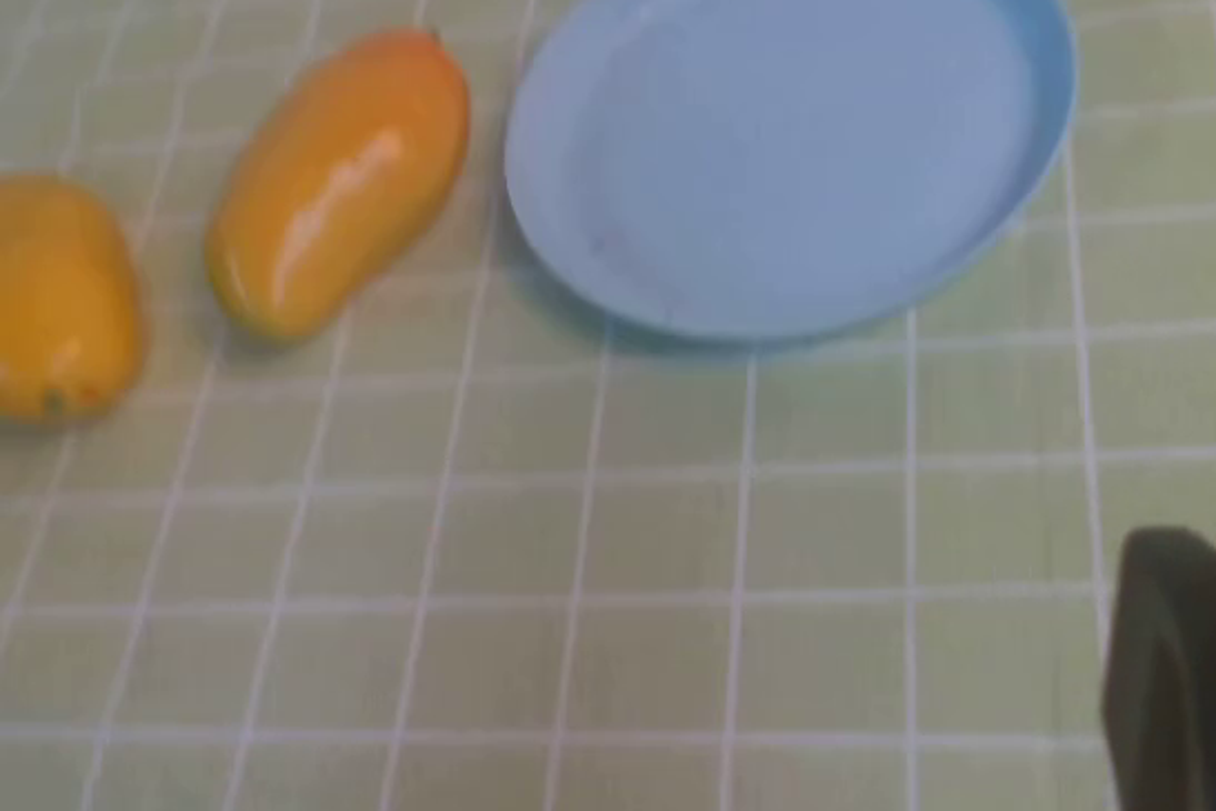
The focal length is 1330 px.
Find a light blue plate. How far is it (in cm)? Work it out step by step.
Position in the image: (788, 121)
Endpoints: (514, 212), (1067, 28)
Size in the image = sqrt((1067 - 514)^2 + (212 - 28)^2) = 583 px
Real size ≈ 17.8 cm
Depth = focal length * real size / size in the image = 1330 * 17.8 / 583 = 40.6 cm
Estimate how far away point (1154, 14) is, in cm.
42.0
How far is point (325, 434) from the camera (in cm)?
40.7
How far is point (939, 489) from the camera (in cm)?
36.2
